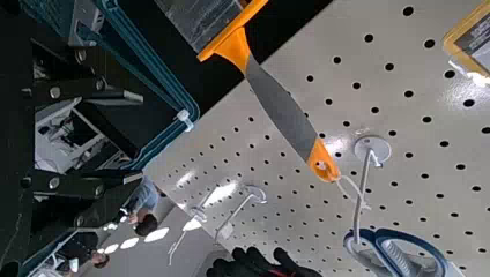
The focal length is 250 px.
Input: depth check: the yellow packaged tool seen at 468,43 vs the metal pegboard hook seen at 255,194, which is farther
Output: The metal pegboard hook.
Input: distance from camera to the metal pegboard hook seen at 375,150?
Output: 0.263 meters.
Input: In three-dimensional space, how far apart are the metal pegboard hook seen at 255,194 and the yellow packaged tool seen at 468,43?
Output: 0.301 meters.
